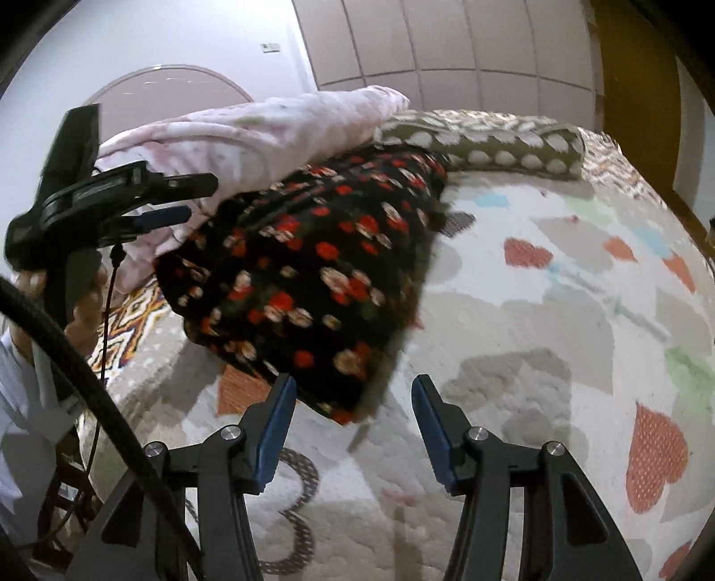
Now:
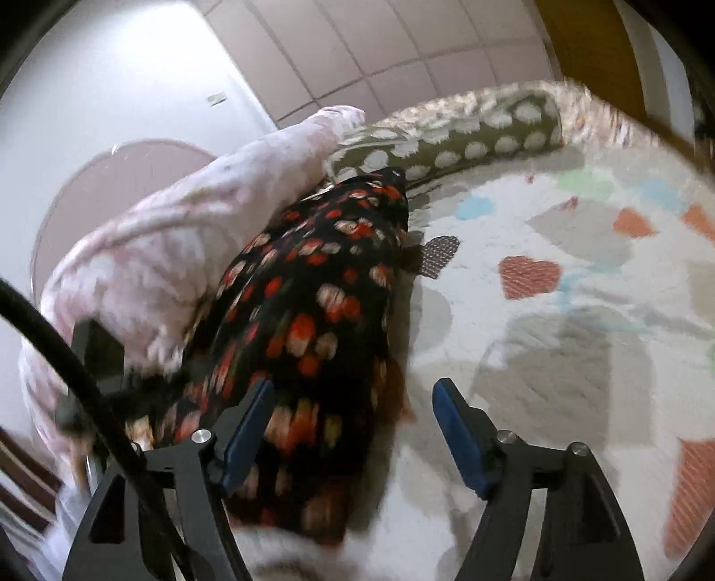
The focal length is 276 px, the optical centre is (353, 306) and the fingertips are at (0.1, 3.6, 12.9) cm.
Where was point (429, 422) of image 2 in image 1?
[434, 331]
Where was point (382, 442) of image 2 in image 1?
[392, 347]
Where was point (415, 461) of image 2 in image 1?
[418, 362]
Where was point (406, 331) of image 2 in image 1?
[423, 267]
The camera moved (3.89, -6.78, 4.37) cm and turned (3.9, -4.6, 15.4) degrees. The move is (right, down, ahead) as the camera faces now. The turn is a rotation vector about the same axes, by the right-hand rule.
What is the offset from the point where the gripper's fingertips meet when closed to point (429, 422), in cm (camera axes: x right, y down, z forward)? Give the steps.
In image 1: (434, 331)
Lens distortion: too large to triangulate
Estimated depth ≈ 17.1 cm
Right of the camera ≈ 5.2 cm
Down from the camera ≈ 7.9 cm
Offset = (right, down, depth) - fingertips = (5.2, 7.9, 17.1) - (0.1, 3.6, 12.9) = (5.1, 4.3, 4.2) cm
Between the fingers? no
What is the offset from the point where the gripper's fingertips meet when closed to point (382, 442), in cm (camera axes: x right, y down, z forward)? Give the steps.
In image 1: (392, 347)
Lens distortion: too large to triangulate
Estimated depth ≈ 17.1 cm
Right of the camera ≈ 2.0 cm
Down from the camera ≈ 9.2 cm
Offset = (right, down, depth) - fingertips = (2.0, 9.2, 17.1) - (0.1, 3.6, 12.9) = (1.9, 5.6, 4.2) cm
Between the fingers? no
